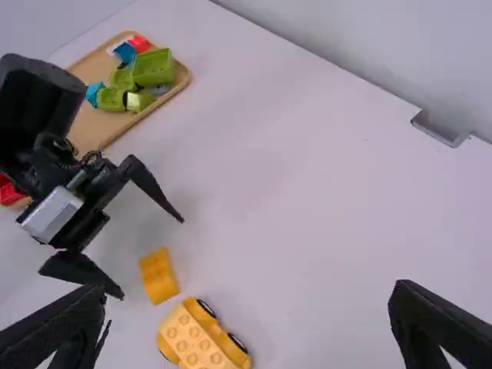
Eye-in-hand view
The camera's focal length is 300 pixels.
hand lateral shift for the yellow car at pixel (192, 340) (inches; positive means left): 2.1
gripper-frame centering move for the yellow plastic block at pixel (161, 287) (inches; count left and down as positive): (3.8, 6.9)
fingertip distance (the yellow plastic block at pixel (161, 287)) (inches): 10.7
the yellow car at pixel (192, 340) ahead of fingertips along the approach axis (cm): 12.1
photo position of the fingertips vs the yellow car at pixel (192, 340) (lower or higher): higher
